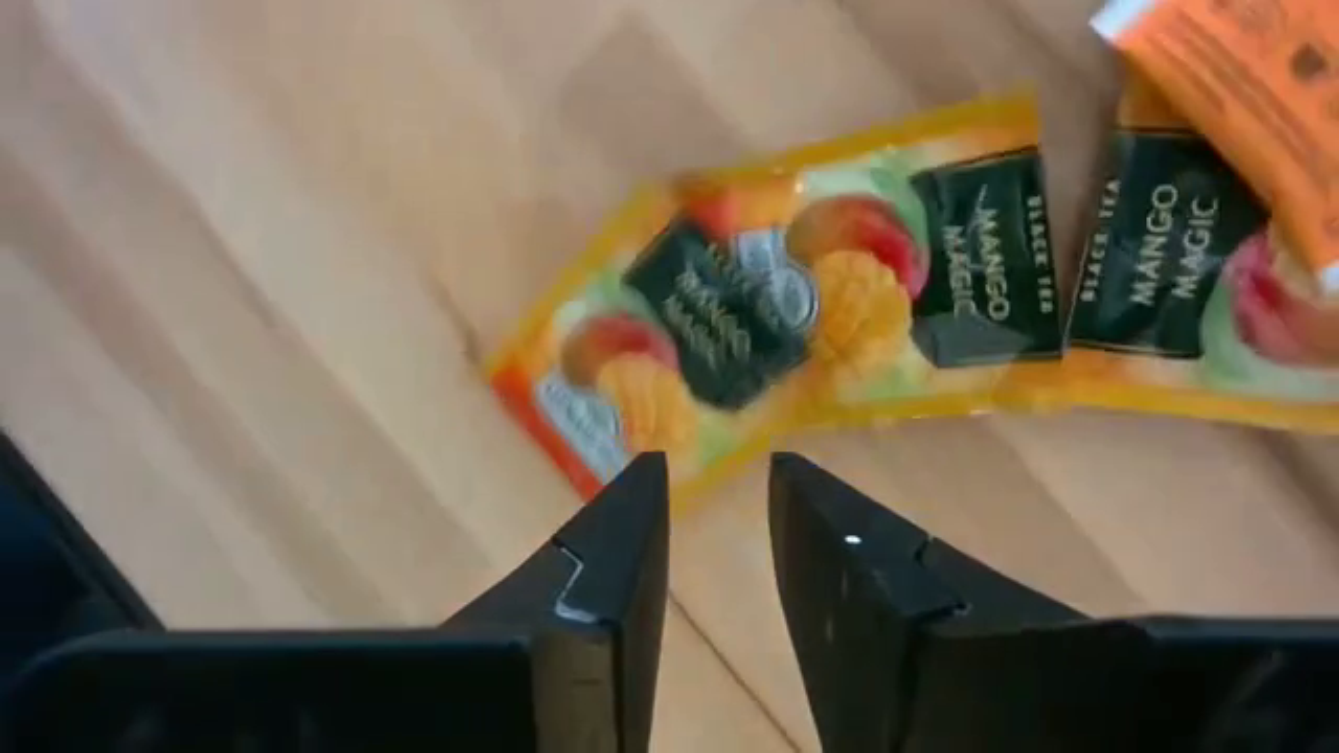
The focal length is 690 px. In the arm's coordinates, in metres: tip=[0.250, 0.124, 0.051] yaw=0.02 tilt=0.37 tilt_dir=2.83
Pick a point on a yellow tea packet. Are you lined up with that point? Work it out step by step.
Yellow tea packet: pixel (825, 275)
Where the gripper would land: (792, 400)
Gap right in the image ≈ 0.006 m
Gap up in the image ≈ 0.029 m
Image right, in the arm's axes = (cos(yaw), sin(yaw)) = (cos(0.02), sin(0.02)) = (1.000, 0.020)
Image up, in the arm's axes = (-sin(yaw), cos(yaw)) = (-0.020, 1.000)
Move = gap right · image right + gap up · image up = 0.006 · (1.000, 0.020) + 0.029 · (-0.020, 1.000) = (0.005, 0.029) m
New position = tip + move = (0.250, 0.124) + (0.005, 0.029) = (0.255, 0.153) m
Length of the move = √(0.005² + 0.029²) = 0.029 m
Lined up (within 0.02 m)? 0.029 ≥ 0.02, so no
